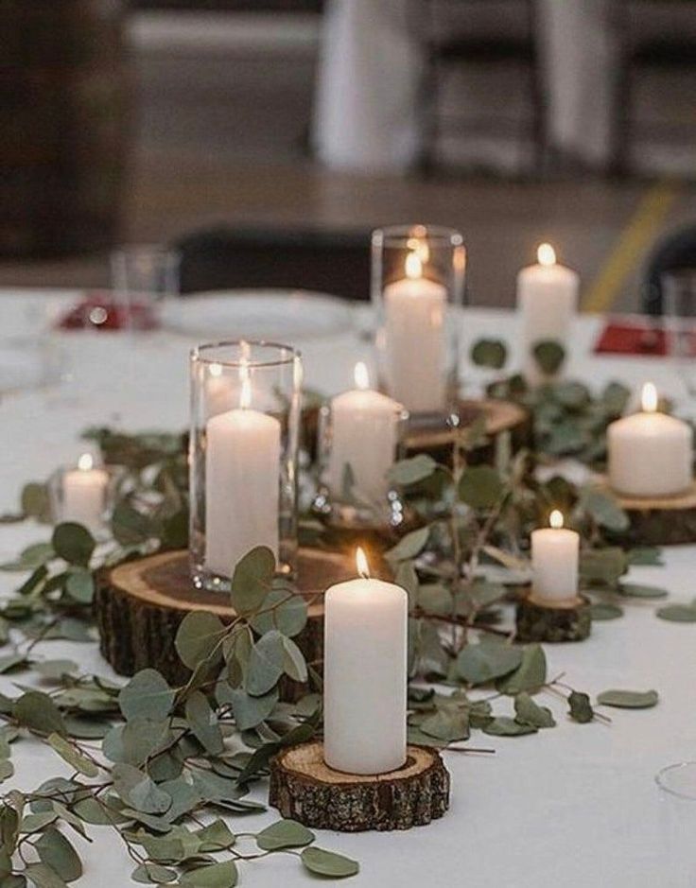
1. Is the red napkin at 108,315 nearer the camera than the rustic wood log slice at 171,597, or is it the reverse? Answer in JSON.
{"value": "rustic wood log slice"}
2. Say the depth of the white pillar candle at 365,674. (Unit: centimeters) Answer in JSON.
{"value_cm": 245.4}
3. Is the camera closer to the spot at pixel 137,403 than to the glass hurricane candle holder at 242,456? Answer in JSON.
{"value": false}
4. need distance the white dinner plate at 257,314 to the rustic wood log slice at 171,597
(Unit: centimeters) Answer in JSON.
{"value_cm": 167.2}
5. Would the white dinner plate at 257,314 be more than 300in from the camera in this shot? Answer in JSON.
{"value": false}
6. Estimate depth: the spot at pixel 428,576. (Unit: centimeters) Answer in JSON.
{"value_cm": 298.4}
